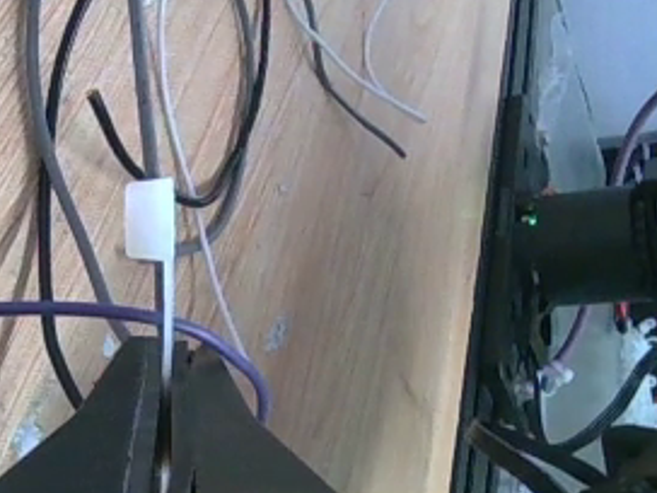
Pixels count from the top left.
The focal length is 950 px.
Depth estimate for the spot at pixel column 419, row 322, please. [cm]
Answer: Around 41.4 cm.
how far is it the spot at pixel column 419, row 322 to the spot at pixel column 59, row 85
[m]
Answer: Around 0.241 m.
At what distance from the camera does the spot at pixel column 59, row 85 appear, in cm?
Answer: Around 20.3 cm.
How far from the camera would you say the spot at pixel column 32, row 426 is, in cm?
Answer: Around 18.7 cm.
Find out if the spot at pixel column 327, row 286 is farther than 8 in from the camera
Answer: Yes.
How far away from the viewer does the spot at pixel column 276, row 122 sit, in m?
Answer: Around 0.307 m.
